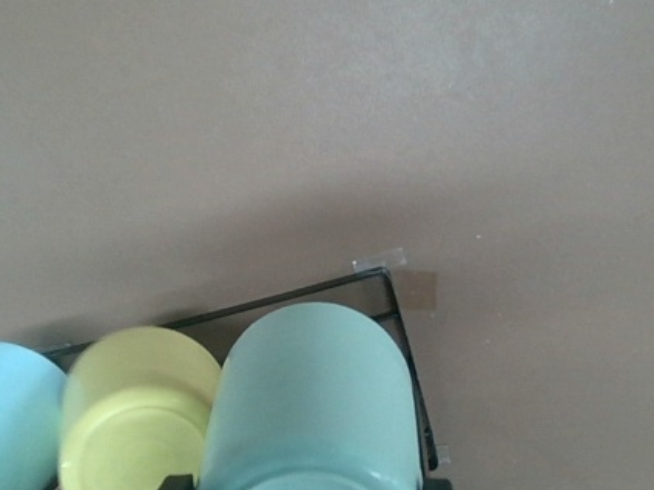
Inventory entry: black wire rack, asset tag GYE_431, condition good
<question>Quick check: how far is the mint-green cup @ (304, 481) from pixel (148, 63)?</question>
<answer>0.268m</answer>
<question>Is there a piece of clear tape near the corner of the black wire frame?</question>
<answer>Yes, there is a piece of clear tape near the corner of the frame.</answer>
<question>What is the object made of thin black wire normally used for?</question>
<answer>Holding or storing items</answer>
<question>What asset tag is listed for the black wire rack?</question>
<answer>The asset tag listed for the rack is GYE_431.</answer>
<question>Find the depth of the mint-green cup @ (304, 481).</question>
<answer>0.131m</answer>
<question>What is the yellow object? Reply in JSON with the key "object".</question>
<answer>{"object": "cup"}</answer>
